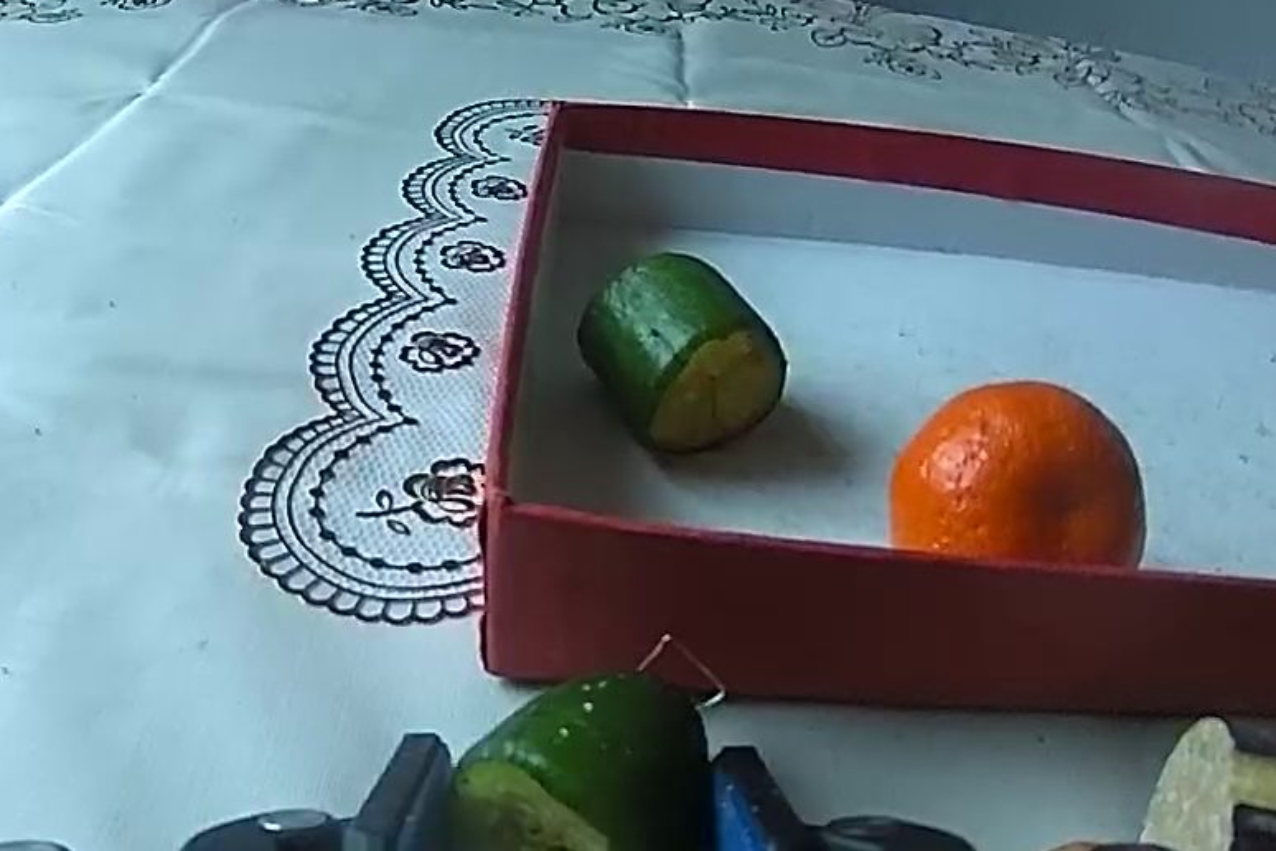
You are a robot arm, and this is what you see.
I need the orange seen at x=1017, y=472 at the green cucumber chunk. Do I move it left or right in the picture?
Left
Going by the photo, to move the shallow red box seen at x=1116, y=642 to where the green cucumber chunk is, would you go right or left?
Left
Based on the photo, is the green cucumber chunk too wide to grip with fingers that open to 0.6 in?
Yep
Which direction in the image, down or up, should the shallow red box seen at x=1116, y=642 be moved toward the orange seen at x=1017, y=472?
Up
